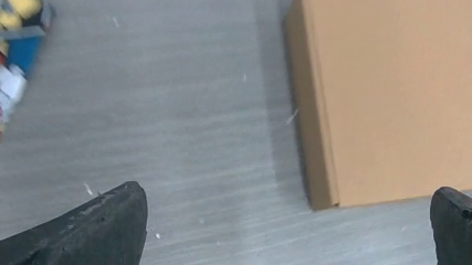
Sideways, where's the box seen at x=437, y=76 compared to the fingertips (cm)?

12.4 centimeters right

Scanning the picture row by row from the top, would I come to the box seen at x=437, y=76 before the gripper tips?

yes

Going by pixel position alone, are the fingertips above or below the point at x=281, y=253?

above

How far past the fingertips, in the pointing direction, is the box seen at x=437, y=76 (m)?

0.218 meters

